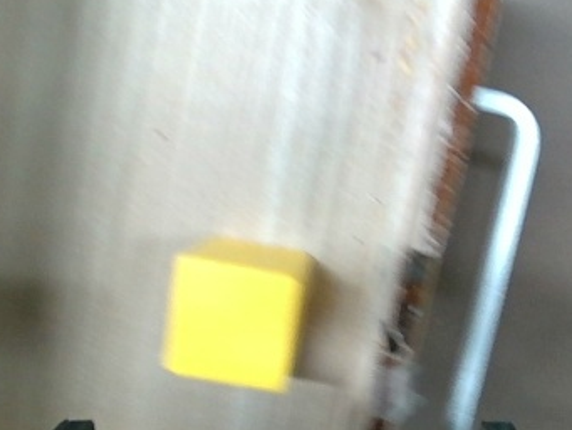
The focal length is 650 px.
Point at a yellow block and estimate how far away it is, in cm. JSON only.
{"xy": [237, 293], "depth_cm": 25.7}
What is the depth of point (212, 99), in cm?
29.4
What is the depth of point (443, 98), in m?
0.230
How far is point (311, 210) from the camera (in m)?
0.300
